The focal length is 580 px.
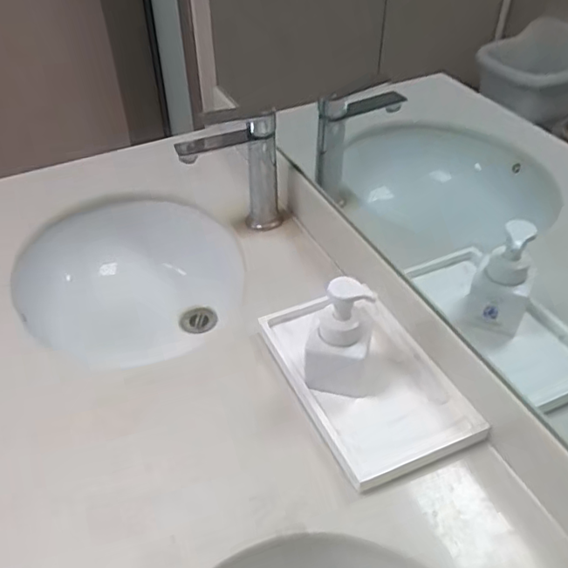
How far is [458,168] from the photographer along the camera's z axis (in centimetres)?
114.2

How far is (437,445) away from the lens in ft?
2.024

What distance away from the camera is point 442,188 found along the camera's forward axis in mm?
1151

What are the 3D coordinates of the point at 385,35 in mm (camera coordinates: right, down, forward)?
(368, -913, 2236)

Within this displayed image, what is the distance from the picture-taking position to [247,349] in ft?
2.428

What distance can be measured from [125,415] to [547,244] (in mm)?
717

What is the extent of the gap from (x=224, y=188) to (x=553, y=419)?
78.4cm

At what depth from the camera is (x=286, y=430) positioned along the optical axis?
0.649m

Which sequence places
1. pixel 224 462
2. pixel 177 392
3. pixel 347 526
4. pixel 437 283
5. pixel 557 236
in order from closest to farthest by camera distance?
pixel 347 526 < pixel 224 462 < pixel 177 392 < pixel 437 283 < pixel 557 236

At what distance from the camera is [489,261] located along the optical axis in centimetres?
71.9

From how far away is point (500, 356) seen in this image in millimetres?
720

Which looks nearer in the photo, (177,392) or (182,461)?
(182,461)

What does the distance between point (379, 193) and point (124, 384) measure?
674 millimetres

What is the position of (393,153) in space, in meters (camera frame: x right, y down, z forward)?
(0.214, -0.255, 1.180)

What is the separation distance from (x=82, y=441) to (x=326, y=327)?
0.310m

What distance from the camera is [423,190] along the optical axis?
1.157 m

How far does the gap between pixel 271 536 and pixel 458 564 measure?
17.5 cm

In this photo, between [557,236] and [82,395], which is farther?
[557,236]

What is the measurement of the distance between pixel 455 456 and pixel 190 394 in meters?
0.305

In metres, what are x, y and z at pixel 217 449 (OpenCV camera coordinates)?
(-0.074, 0.185, 0.638)

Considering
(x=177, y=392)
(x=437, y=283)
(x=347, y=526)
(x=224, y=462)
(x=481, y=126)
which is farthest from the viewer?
(x=481, y=126)

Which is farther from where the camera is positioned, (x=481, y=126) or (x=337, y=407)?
(x=481, y=126)

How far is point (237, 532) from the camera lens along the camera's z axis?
0.564 meters
